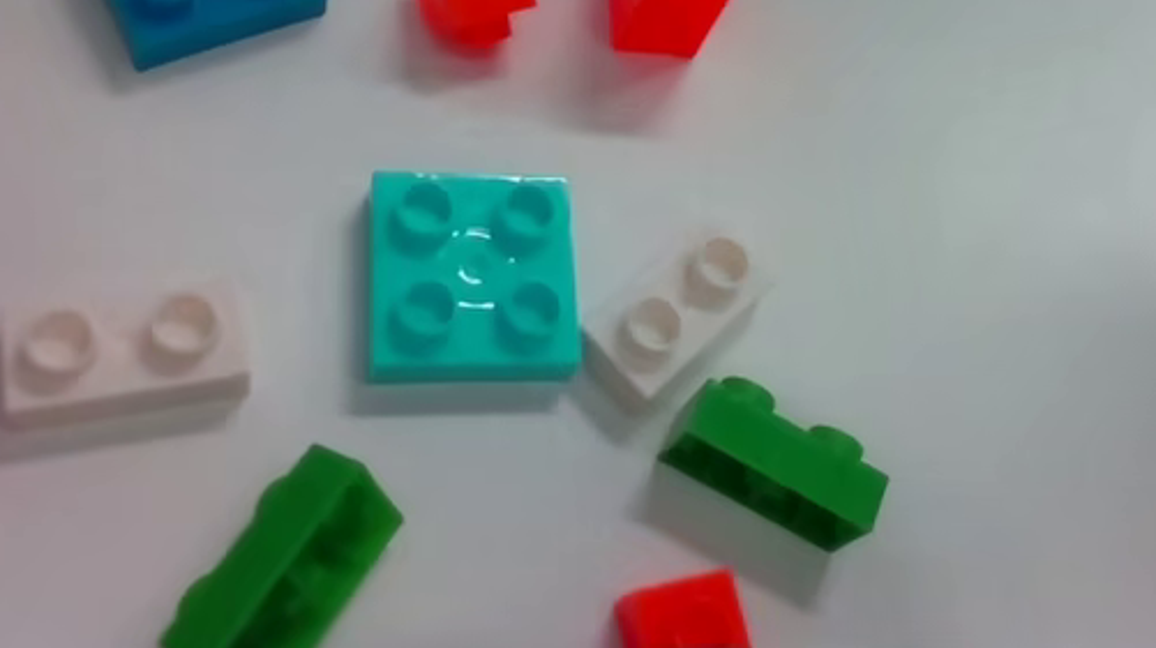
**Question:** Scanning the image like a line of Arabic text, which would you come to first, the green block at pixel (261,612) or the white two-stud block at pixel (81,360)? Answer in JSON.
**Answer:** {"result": "the green block"}

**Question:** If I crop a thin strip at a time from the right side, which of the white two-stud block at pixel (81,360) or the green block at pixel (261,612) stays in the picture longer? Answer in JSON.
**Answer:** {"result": "the white two-stud block"}

